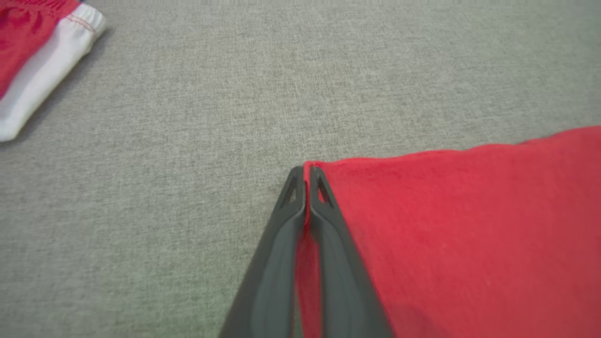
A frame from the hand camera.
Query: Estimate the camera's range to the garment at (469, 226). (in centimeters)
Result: about 9.6 centimeters
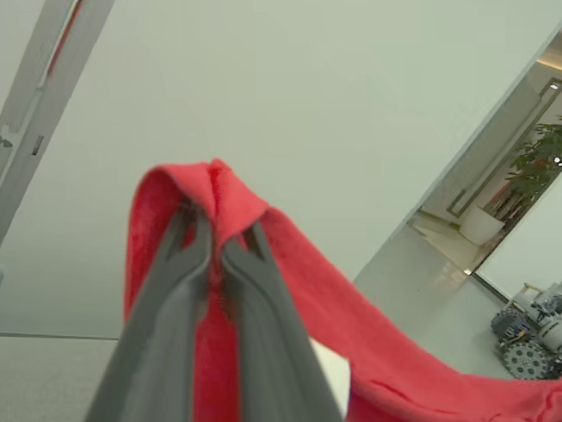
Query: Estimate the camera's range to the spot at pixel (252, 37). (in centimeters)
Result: about 67.1 centimeters
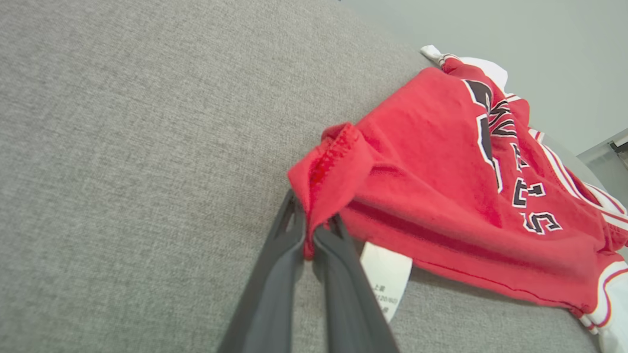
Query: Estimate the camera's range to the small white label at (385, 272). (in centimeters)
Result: about 13.1 centimeters
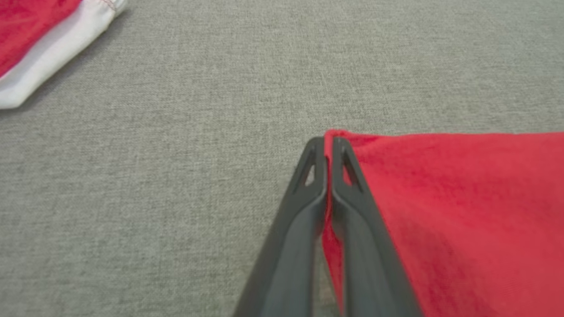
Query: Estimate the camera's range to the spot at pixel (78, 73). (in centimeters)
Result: about 16.5 centimeters
